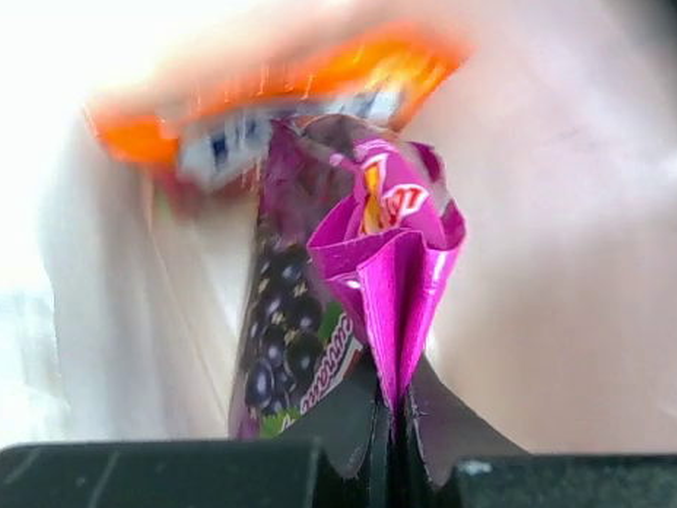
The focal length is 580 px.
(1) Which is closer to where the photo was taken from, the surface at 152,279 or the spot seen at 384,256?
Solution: The spot seen at 384,256
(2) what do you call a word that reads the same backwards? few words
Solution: A palindrome
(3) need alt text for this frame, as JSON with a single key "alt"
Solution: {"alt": "Close-up of shiny wrappers at a gripper, one printed with dark berries, with a blurry orange packet behind"}
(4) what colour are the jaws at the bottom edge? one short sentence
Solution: The jaws are black.
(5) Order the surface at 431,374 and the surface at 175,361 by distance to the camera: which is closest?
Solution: The surface at 431,374
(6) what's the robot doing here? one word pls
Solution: Grasping
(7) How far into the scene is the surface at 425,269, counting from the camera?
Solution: 10.4 cm
